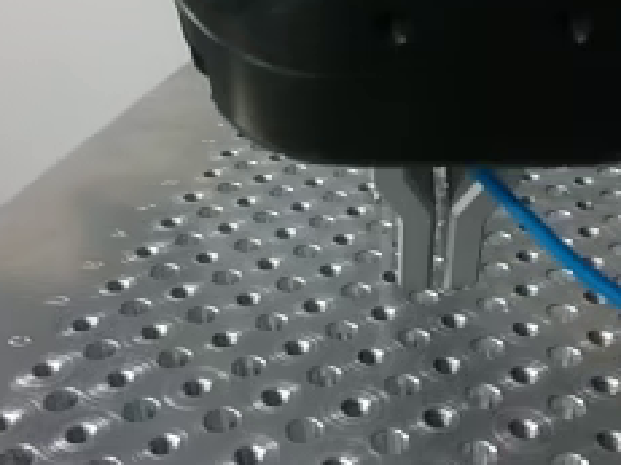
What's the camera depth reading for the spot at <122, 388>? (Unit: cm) 21 cm.
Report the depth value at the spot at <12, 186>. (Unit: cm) 155 cm.
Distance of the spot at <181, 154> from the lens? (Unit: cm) 33 cm.
